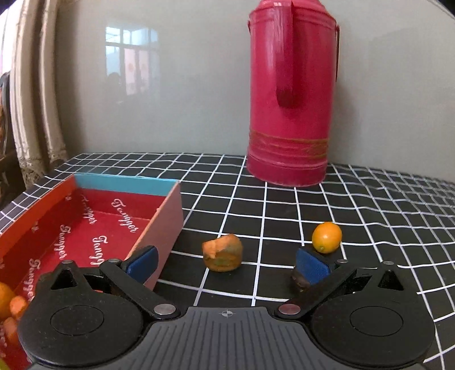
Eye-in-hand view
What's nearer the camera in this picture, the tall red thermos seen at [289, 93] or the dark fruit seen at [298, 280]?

the dark fruit

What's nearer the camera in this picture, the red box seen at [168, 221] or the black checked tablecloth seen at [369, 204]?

the red box

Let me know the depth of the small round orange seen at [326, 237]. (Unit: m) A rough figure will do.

about 0.19 m

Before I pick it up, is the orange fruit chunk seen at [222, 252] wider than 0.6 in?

yes

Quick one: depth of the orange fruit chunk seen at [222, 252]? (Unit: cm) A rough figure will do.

about 17 cm

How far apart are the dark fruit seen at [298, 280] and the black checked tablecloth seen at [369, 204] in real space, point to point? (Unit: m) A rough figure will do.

about 0.21 m

